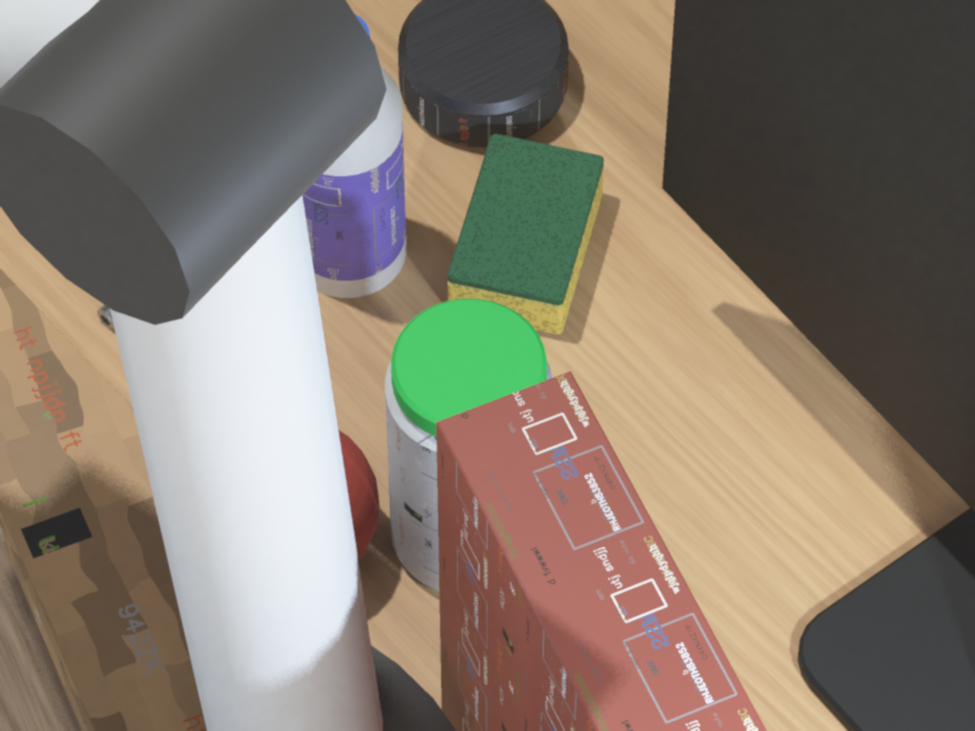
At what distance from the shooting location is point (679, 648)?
4.639ft

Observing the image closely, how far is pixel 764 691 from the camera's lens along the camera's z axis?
1735 millimetres

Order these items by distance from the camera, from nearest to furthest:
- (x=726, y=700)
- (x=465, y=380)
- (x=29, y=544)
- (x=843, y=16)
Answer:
(x=726, y=700), (x=843, y=16), (x=465, y=380), (x=29, y=544)

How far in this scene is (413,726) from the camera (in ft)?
5.177

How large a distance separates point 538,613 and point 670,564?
0.054 meters

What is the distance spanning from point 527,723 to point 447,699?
0.143m

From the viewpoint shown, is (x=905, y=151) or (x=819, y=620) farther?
(x=819, y=620)

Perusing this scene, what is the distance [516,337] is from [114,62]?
494mm

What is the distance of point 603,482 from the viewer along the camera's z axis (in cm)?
145.3

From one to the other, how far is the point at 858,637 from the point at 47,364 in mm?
411

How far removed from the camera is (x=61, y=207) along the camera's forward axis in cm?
121.7

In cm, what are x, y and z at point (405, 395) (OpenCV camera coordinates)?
(-3.6, 1.3, 164.4)

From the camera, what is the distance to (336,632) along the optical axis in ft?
4.777

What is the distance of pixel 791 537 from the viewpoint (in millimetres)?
1779

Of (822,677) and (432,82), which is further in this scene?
(432,82)

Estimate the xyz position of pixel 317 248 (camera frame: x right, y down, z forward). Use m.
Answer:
(-0.081, -0.056, 1.820)

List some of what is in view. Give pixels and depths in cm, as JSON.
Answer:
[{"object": "can", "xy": [483, 68], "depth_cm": 188.2}]

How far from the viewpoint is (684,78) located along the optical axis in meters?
1.695
